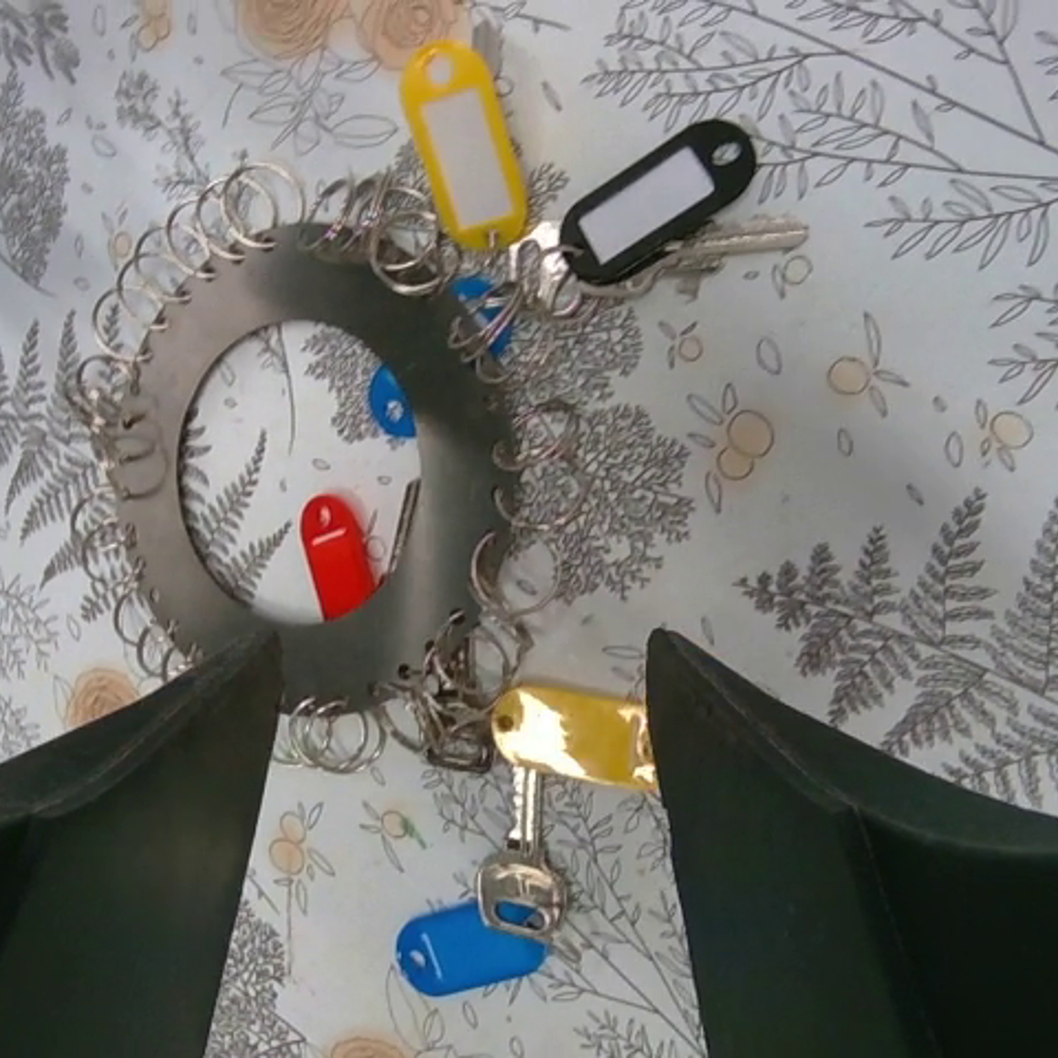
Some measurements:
The span of the red key at [331, 538] along its longest direction is 1.3in.
The blue key at [450, 948] is approximately 0.9in in width.
For the yellow key at [446, 89], the width is 0.8in.
Taking its longest dimension, the black tag at [666, 197] measures about 1.9in.
The true length of the yellow key at [446, 89], not its pixel size, is 1.8in.
Along the camera's viewing axis, the black tag at [666, 197] is 8.0in out.
